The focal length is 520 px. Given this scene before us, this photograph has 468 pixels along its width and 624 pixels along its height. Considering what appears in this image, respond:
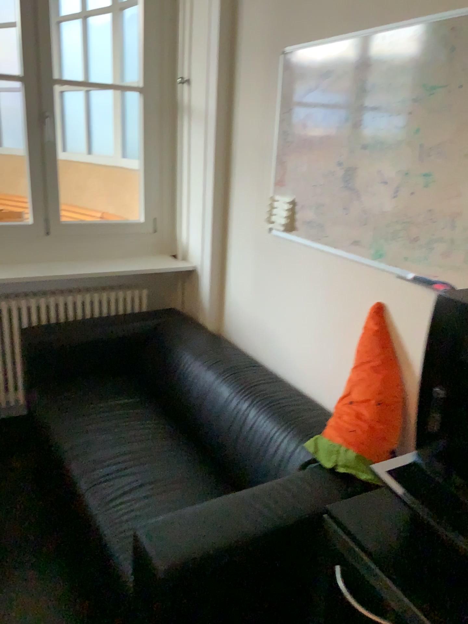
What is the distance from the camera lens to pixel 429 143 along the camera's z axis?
1.42m

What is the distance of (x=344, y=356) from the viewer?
1.90 meters

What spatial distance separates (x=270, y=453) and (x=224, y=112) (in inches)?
62.0

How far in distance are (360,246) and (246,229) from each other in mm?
820

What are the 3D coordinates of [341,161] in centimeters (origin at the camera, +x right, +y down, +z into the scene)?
(37, -49, 177)

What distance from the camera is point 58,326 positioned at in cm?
271

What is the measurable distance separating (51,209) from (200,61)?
3.61ft

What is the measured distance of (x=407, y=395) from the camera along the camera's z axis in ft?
5.05

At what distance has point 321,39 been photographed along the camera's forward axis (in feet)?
5.98

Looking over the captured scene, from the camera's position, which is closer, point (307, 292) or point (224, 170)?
point (307, 292)

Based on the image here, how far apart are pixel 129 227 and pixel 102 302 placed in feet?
1.64

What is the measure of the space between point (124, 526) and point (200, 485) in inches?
11.8

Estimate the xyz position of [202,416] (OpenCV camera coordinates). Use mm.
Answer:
(-131, 476, 2213)

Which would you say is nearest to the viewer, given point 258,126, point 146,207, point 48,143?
point 258,126

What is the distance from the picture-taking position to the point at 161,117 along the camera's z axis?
10.9 ft

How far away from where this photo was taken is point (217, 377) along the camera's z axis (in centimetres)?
218

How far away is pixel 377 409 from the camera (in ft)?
5.10

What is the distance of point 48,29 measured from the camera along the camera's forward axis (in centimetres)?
256

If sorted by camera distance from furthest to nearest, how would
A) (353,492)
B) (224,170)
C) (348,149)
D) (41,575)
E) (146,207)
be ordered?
(146,207)
(224,170)
(41,575)
(348,149)
(353,492)

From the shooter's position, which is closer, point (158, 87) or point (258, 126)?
point (258, 126)

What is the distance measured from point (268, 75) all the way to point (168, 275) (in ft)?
4.32

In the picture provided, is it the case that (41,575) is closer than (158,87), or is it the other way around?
(41,575)

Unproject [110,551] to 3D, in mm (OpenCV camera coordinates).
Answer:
(-383, 764, 1613)
